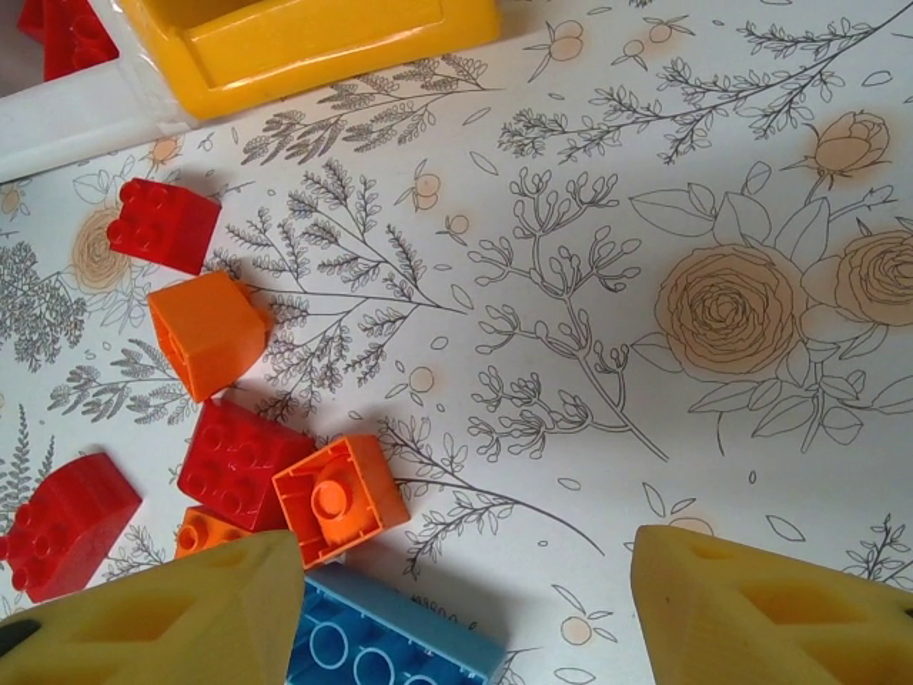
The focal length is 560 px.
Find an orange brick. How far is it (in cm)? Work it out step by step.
Pixel: (340, 497)
Edges: (287, 520), (391, 473)
Size in pixels = √((391 - 287)² + (520 - 473)²) = 114 px
True size ≈ 3.6 cm
Distance from the camera = focal length × true size / size in pixels = 560 × 3.6 / 114 = 17.7 cm
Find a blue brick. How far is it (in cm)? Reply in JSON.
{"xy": [387, 651], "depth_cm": 15.6}
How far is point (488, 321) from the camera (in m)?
0.184
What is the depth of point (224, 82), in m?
0.194
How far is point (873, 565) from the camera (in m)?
0.139
